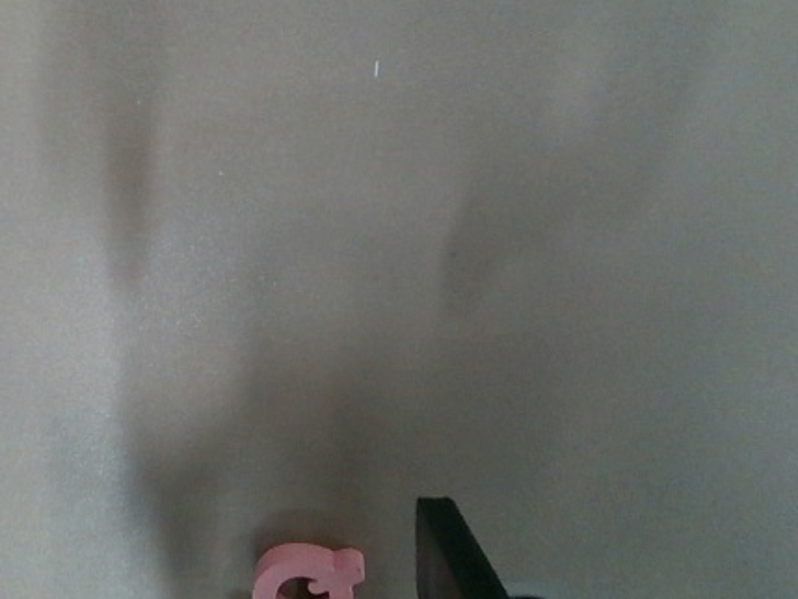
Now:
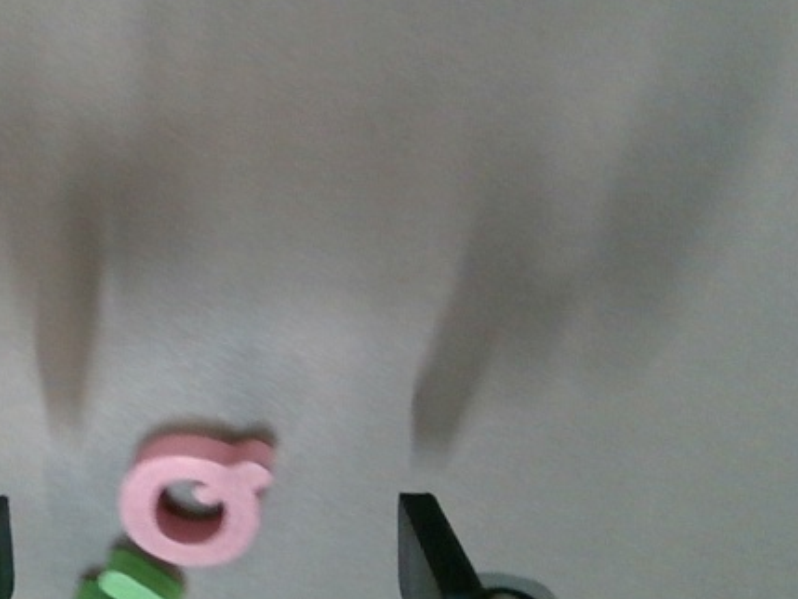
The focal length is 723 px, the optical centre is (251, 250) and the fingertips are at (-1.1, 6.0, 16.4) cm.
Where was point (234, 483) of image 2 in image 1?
[335, 579]
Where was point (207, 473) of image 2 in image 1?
[316, 572]
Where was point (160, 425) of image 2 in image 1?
[278, 530]
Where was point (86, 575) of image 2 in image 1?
out of view
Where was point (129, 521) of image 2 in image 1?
out of view
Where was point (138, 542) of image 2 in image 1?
out of view
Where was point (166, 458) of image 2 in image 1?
[284, 560]
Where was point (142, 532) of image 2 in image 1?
out of view
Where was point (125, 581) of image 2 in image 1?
out of view
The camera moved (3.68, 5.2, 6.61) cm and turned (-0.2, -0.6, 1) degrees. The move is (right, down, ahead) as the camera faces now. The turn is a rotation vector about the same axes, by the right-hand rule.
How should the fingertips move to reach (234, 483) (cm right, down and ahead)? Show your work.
Match in image 1: (335, 579)
Lens distortion: small
With the camera's turn undone = (335, 579) rotated by (0.2, 0.6, -1) degrees = (348, 575)
Disparity in x = 348 - 234 = 114 px
Pixels from centre = 348 - 251 = 97 px
Depth = (focal length * move right - pixels from centre * move ahead) / disparity = (723 * 3.68 - 97 * 6.61) / 114 = (2660.64 - 641.17) / 114 = 2019.47 / 114 = 17.7 cm
Right of the camera = (x - centre x) * depth / focal length = (234 - 251) * 17.7 / 723 = -0.4 cm
Down from the camera = (y - centre y) * depth / focal length = (483 - 250) * 17.7 / 723 = 5.7 cm
Offset = (right, down, depth) - fingertips = (-0.4, 5.7, 17.7) - (-1.1, 6.0, 16.4) = (0.7, -0.3, 1.3) cm
Between the fingers? maybe
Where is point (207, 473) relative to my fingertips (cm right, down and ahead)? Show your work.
Match in image 1: (316, 572)
Lens distortion: small
With the camera's turn undone = (316, 572) rotated by (0.2, 0.6, -1) degrees = (329, 568)
Disparity in x = 329 - 207 = 122 px
Pixels from centre = 329 - 251 = 78 px
Depth = (focal length * move right - pixels from centre * move ahead) / disparity = (723 * 3.68 - 78 * 6.61) / 122 = (2660.64 - 515.58) / 122 = 2145.06 / 122 = 17.6 cm
Right of the camera = (x - centre x) * depth / focal length = (207 - 251) * 17.6 / 723 = -1.1 cm
Down from the camera = (y - centre y) * depth / focal length = (473 - 250) * 17.6 / 723 = 5.4 cm
Offset = (right, down, depth) - fingertips = (-1.1, 5.4, 17.6) - (-1.1, 6.0, 16.4) = (0.0, -0.6, 1.2) cm
Between the fingers? maybe
